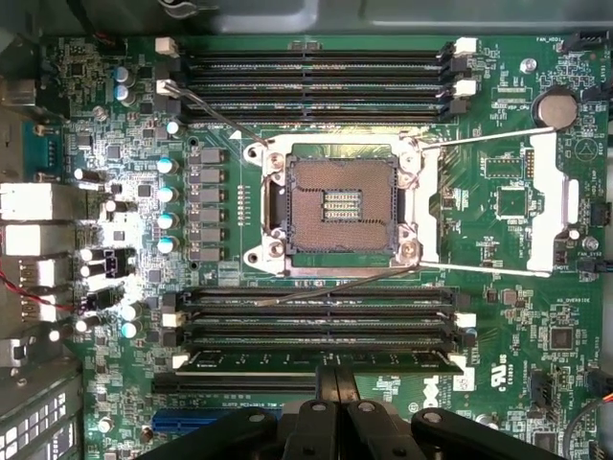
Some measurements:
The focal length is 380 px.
Between the point at (544,181) and the point at (506,385), what's closest to the camera?
In the depth comparison of the point at (544,181) and the point at (506,385), the closer one is the point at (544,181).
Determine the distance from the point at (23,149) to the point at (377,92). Report lengths in inches.
From the point at (23,149) to the point at (377,92) it is 7.3 inches.
Not the pixel distance, the real one: how far is the point at (202,323) from the point at (263,330)? Report lengths in inches.
The actual distance between the point at (202,323) and the point at (263,330) is close to 1.3 inches.
What's the depth to the point at (202,323)? Report lengths in inches.
The range from the camera to the point at (202,323) is 8.1 inches.
How far would I have to move to get from the point at (544,181) to the point at (506,385) in a straight line? Report lengths in inches.
The point at (506,385) lies at a distance from the point at (544,181) of about 4.6 inches.
